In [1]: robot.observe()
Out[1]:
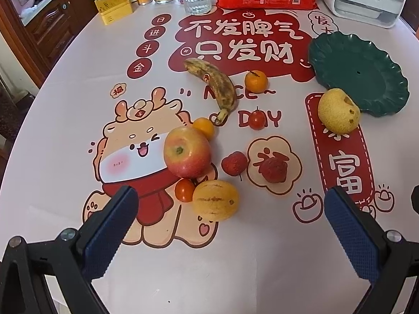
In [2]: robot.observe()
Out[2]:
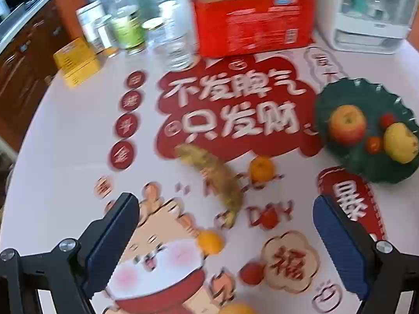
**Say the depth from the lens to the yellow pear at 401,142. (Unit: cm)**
I'd say 31.6 centimeters.

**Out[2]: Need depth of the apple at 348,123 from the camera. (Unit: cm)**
Its depth is about 35.0 centimeters.

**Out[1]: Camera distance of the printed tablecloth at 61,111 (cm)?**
37.7 centimeters from the camera.

